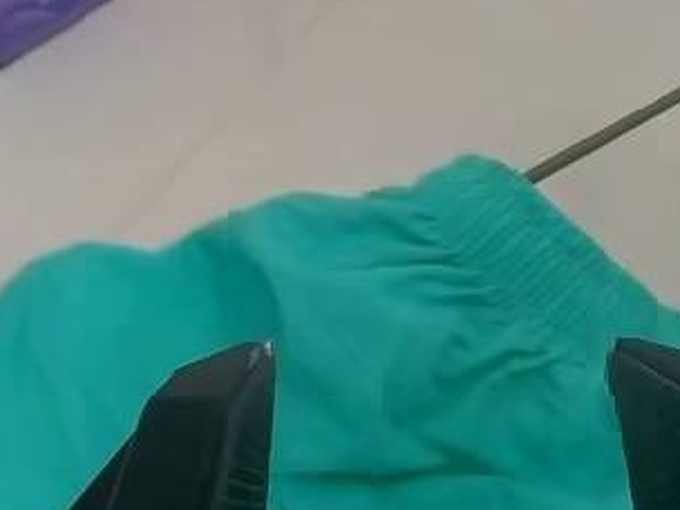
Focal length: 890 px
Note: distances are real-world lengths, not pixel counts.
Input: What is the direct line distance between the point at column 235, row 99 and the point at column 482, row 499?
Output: ~10.9 inches
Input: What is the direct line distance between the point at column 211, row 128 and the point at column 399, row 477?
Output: ~9.5 inches
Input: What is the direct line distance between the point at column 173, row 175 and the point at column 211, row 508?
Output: ~12.5 inches
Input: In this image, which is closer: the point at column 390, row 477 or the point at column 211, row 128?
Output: The point at column 390, row 477
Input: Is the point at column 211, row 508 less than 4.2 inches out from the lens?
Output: Yes
